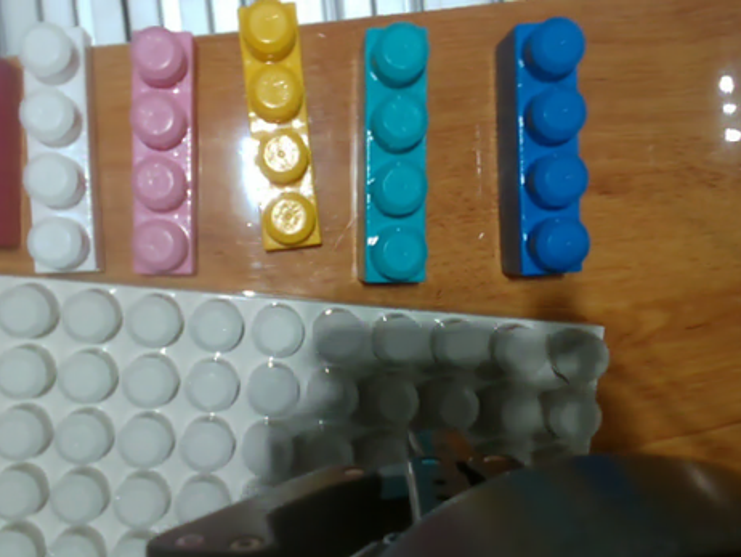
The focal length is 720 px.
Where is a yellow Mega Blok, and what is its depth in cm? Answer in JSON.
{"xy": [268, 26], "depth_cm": 36.2}
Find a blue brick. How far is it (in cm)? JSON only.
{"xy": [542, 170], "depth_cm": 35.5}
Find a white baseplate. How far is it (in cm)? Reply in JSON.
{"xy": [454, 358], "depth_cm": 37.8}
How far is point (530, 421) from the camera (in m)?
0.380
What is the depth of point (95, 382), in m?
0.371
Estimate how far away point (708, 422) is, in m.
0.421
